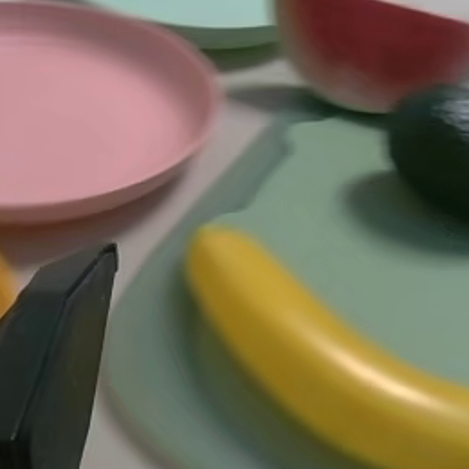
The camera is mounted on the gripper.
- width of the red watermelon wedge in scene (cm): 6.2
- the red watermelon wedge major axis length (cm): 10.3
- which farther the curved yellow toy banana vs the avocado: avocado
